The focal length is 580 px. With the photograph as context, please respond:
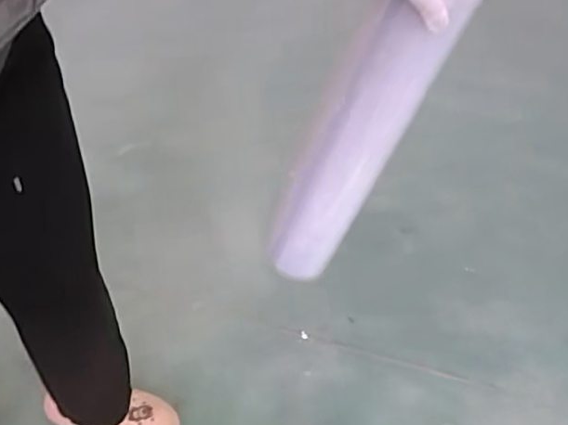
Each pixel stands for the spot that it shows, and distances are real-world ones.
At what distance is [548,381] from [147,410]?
92.6 cm

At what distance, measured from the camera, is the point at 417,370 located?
1.339m

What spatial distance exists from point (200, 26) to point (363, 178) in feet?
4.334

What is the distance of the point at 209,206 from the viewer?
1.635 m

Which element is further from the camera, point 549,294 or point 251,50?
point 251,50

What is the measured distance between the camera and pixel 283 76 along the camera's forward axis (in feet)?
6.317

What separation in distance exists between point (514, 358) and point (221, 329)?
71.9 centimetres

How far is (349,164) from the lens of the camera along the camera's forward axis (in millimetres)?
794

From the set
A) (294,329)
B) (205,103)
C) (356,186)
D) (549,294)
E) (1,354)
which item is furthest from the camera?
(205,103)

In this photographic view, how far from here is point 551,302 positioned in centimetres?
157.2

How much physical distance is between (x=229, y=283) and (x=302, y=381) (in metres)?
0.334

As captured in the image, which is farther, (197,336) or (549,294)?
(549,294)

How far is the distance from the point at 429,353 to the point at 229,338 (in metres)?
0.497

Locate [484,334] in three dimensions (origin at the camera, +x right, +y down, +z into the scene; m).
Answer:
(0.505, 0.307, 1.455)

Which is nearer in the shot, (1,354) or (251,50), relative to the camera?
(1,354)

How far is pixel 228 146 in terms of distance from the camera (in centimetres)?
179.8

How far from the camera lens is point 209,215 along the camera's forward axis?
5.293ft

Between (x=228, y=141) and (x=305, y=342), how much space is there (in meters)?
0.744

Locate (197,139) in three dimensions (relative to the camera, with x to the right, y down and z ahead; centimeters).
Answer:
(-26.5, -22.4, 180.9)

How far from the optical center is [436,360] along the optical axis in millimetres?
1401

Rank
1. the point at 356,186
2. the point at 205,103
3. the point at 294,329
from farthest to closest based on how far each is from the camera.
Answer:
the point at 205,103
the point at 294,329
the point at 356,186

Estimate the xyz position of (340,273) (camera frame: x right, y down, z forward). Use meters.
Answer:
(0.155, 0.166, 1.587)

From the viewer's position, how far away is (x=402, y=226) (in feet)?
5.357
